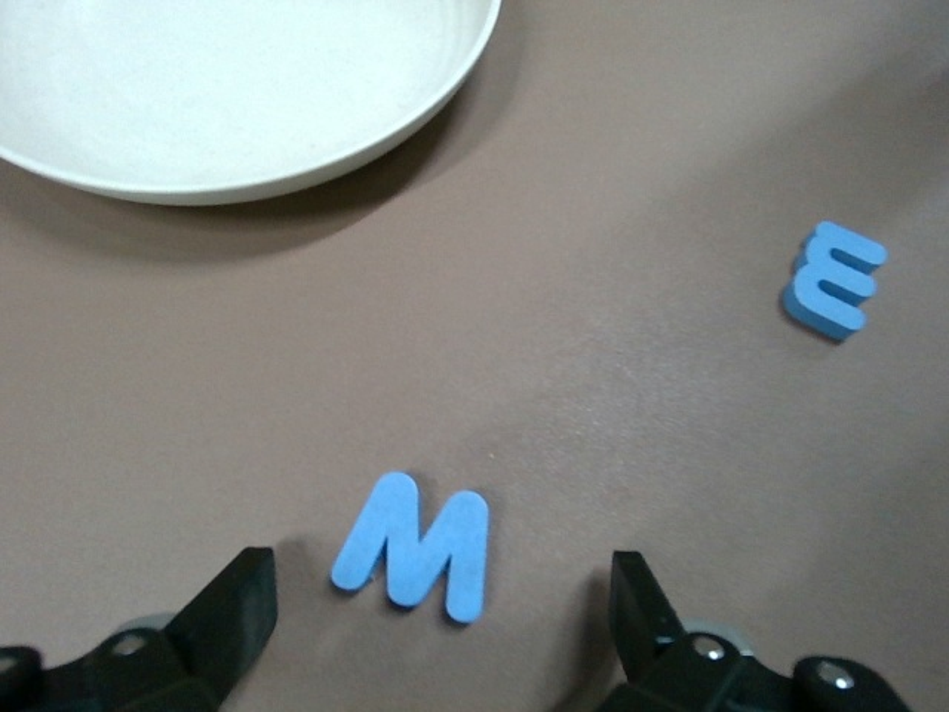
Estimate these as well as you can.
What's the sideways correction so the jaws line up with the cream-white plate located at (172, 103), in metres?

That's 0.100 m left.

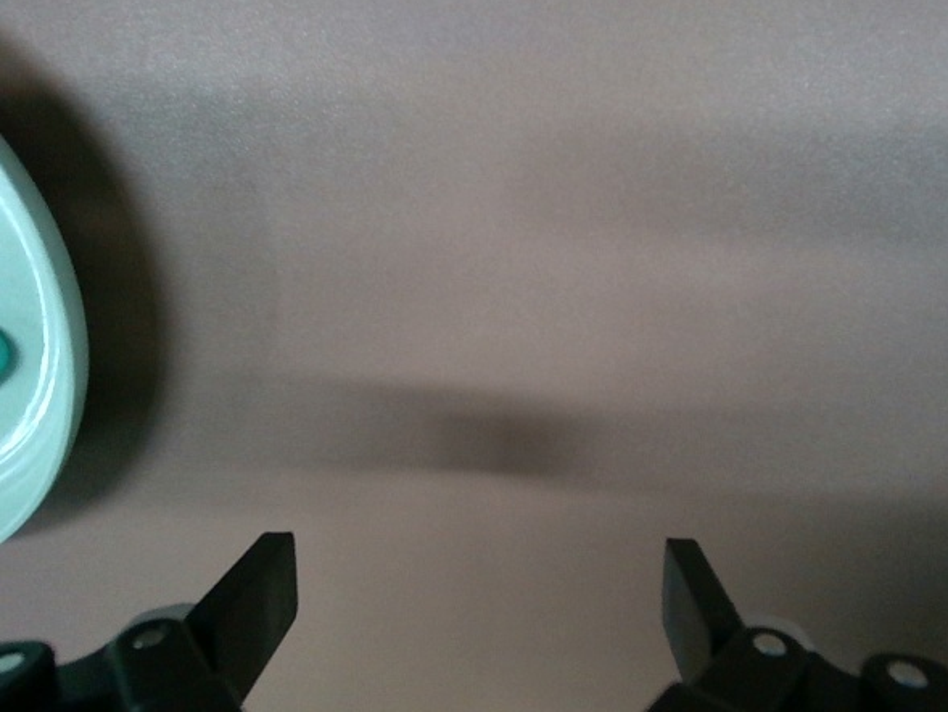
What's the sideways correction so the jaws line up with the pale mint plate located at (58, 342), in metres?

That's 0.123 m left.

